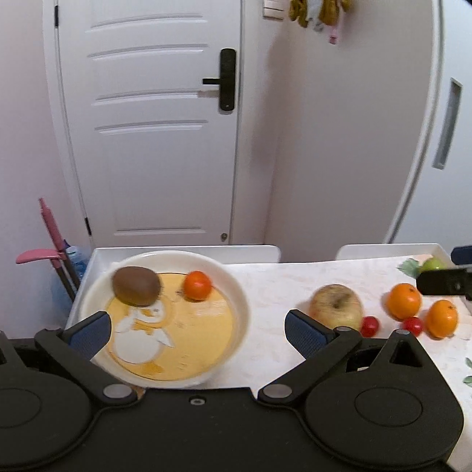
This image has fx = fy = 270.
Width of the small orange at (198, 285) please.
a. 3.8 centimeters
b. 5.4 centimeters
a
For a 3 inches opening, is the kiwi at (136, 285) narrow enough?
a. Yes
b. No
a
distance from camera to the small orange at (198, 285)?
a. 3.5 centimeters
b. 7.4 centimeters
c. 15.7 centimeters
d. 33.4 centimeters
d
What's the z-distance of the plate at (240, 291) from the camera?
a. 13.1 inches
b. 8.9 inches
a
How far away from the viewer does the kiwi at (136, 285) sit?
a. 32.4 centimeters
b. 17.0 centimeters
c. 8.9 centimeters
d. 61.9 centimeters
a
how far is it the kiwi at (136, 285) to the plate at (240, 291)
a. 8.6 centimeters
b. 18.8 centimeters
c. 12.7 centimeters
c
